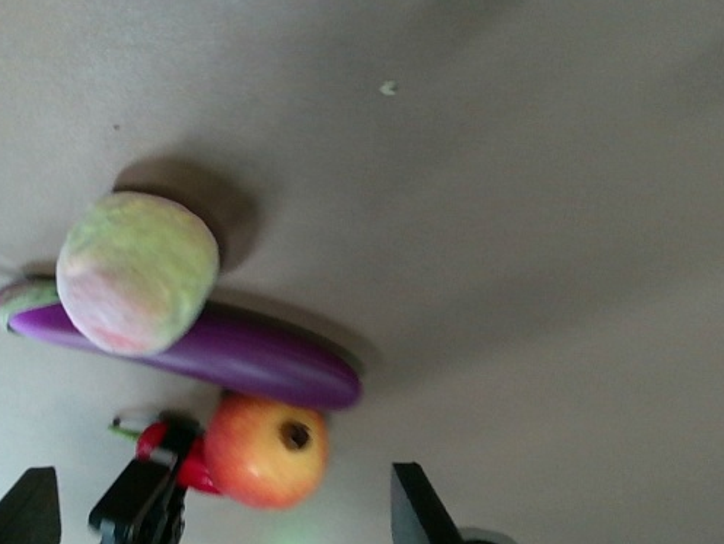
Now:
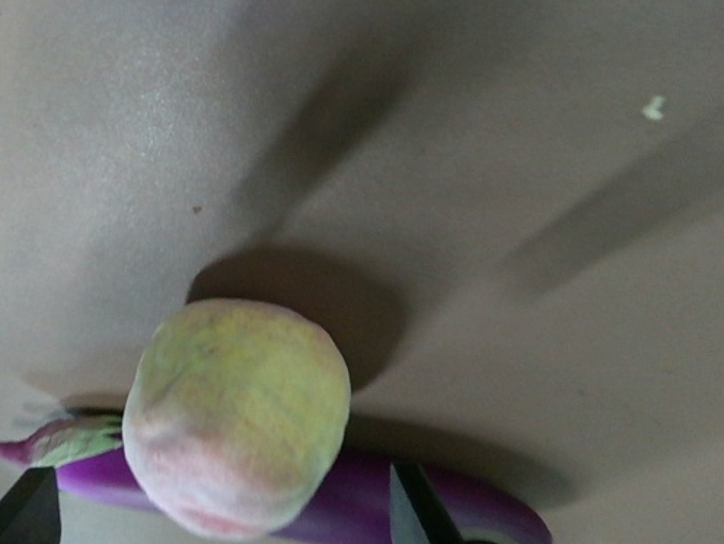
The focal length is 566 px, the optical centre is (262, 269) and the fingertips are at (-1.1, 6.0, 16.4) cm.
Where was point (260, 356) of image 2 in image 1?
[148, 230]
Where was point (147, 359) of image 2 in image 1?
[76, 227]
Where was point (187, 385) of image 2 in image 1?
[97, 243]
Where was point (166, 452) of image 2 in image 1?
[81, 285]
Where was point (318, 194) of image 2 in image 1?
[196, 123]
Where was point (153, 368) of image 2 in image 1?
[78, 232]
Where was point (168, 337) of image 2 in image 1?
[90, 213]
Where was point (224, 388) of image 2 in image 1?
[121, 247]
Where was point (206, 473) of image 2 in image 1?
[104, 299]
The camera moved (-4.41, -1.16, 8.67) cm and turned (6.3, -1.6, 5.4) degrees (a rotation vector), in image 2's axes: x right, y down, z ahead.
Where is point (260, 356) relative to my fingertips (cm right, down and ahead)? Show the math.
Same point in image 1: (148, 230)
Lens distortion: small
With the camera's turn undone = (148, 230) rotated by (-6.3, 1.6, -5.4) degrees = (164, 302)
Shift in x = 164 − 260 = -96 px
Pixels from centre = 164 − 262 = -98 px
Depth = (focal length × move right − pixels from centre × move ahead) / shift = (566 × (-4.41) − (-98) × 8.67) / (-96) = (-2496.06 − (-849.66)) / (-96) = -1646.4 / (-96) = 17.2 cm
Right of the camera = (x − centre x) × depth / focal length = (260 − 262) × 17.2 / 566 = -0.1 cm
Down from the camera = (y − centre y) × depth / focal length = (356 − 269) × 17.2 / 566 = 2.6 cm
From the fingertips = (right, down, depth) − fingertips = (-0.1, 2.6, 17.2) − (-1.1, 6.0, 16.4) = (1.0, -3.4, 0.8) cm
Is that point where the fingertips would close? no
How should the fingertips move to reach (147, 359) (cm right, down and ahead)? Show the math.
Same point in image 1: (76, 227)
Lens distortion: small
With the camera's turn undone = (76, 227) rotated by (-6.3, 1.6, -5.4) degrees = (93, 306)
Shift in x = 93 − 147 = -54 px
Pixels from centre = 93 − 262 = -169 px
Depth = (focal length × move right − pixels from centre × move ahead) / shift = (566 × (-4.41) − (-169) × 8.67) / (-54) = (-2496.06 − (-1465.23)) / (-54) = -1030.83 / (-54) = 19.1 cm
Right of the camera = (x − centre x) × depth / focal length = (147 − 262) × 19.1 / 566 = -3.9 cm
Down from the camera = (y − centre y) × depth / focal length = (359 − 269) × 19.1 / 566 = 3.0 cm
From the fingertips = (right, down, depth) − fingertips = (-3.9, 3.0, 19.1) − (-1.1, 6.0, 16.4) = (-2.8, -3.0, 2.7) cm
Is that point where the fingertips would close? no
